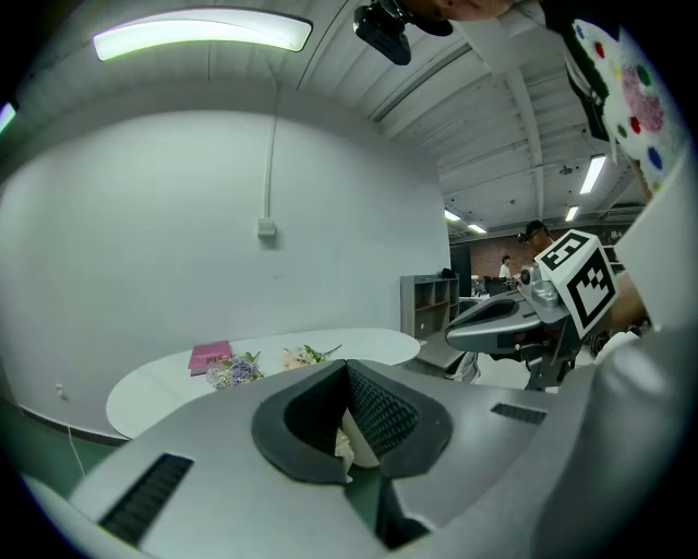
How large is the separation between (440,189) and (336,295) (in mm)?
1791

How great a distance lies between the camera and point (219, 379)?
0.325 meters

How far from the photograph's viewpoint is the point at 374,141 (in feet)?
3.898

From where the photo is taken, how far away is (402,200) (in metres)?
1.302

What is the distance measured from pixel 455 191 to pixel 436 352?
9.594ft

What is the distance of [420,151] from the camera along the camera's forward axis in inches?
60.80

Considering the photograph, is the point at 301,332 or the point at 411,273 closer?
the point at 301,332

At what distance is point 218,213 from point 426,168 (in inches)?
79.88

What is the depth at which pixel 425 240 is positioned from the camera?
1.434 meters

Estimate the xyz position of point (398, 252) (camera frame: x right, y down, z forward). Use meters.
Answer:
(0.406, -0.215, 1.246)

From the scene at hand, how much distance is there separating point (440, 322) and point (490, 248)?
4.314 m

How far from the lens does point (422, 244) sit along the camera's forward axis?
1405 millimetres

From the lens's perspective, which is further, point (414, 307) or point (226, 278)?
point (414, 307)

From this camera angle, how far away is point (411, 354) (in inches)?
22.06

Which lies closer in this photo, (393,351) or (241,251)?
(393,351)

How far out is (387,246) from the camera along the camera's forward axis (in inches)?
46.93

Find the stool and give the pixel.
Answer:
[345, 442]

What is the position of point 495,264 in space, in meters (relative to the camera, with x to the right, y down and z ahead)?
(4.314, -0.446, 3.797)
